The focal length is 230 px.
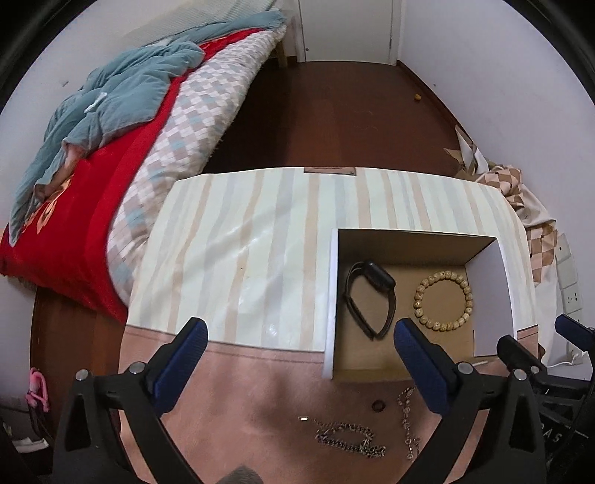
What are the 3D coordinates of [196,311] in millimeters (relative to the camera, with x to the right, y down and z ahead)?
(-117, 66, 237)

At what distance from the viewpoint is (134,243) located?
27.9 cm

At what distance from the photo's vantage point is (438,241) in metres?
0.186

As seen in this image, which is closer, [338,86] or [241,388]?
[241,388]

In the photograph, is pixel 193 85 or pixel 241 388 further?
pixel 193 85

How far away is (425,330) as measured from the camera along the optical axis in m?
0.205

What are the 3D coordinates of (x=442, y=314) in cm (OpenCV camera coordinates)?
(15.7, 6.7, 21.0)

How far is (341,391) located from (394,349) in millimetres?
68

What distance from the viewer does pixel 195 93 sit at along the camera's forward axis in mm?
444

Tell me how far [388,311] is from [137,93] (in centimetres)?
69.0

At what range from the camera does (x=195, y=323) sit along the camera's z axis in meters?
0.095

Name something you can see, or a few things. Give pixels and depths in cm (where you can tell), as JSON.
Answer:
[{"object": "black wristband", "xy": [370, 298], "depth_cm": 22.7}, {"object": "table", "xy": [242, 253], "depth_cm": 26.2}, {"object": "wooden bead bracelet", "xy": [443, 300]}, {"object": "silver chain", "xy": [350, 445]}, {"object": "small dark ring", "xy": [378, 406]}, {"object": "open cardboard box", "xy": [491, 283], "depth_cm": 17.4}]

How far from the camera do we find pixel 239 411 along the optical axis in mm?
188

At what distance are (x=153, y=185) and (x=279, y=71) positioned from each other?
1839 millimetres

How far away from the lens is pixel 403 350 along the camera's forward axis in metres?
0.094

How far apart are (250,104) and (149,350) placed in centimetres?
147.0

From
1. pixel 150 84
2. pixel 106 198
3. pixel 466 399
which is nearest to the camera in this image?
pixel 466 399

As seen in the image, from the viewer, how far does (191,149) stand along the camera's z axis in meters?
0.380
